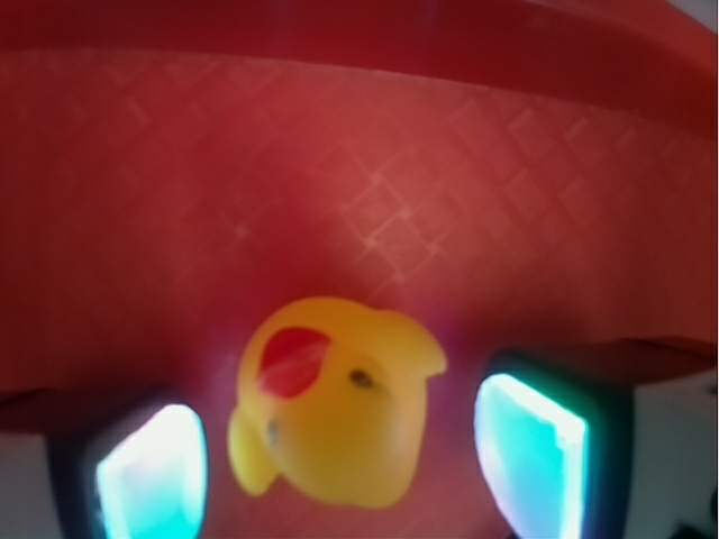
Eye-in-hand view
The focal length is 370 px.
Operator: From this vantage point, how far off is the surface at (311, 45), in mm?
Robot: Approximately 65 mm.
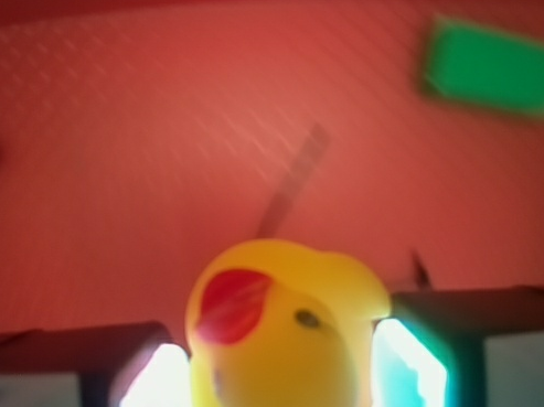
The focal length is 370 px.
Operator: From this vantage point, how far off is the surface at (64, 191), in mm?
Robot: Approximately 148 mm.
